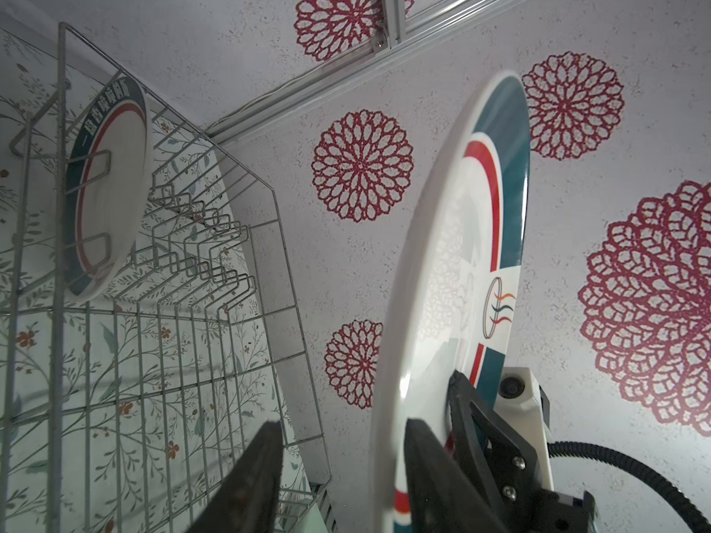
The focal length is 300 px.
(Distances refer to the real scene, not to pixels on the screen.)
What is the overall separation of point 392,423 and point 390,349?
1.9 cm

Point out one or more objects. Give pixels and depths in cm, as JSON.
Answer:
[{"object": "rack", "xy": [171, 323], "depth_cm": 39.1}]

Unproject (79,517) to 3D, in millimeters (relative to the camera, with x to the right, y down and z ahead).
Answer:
(-233, 199, 247)

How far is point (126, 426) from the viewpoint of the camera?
0.990 ft

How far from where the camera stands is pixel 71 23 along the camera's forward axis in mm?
362

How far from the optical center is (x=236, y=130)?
0.640 metres

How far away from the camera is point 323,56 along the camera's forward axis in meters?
0.567

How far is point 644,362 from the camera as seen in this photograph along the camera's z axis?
52.2 centimetres

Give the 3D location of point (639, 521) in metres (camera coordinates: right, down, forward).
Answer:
(0.468, 0.392, 0.525)

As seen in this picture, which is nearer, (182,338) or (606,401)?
(182,338)

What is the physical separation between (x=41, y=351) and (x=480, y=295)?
1.195 feet

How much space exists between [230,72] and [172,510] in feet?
1.993

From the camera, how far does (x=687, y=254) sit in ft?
1.650

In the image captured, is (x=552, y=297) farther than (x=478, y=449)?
Yes

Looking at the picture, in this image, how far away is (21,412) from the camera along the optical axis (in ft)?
0.757

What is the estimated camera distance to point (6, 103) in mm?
279

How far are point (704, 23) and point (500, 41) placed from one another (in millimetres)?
284

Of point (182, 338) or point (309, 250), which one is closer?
point (182, 338)
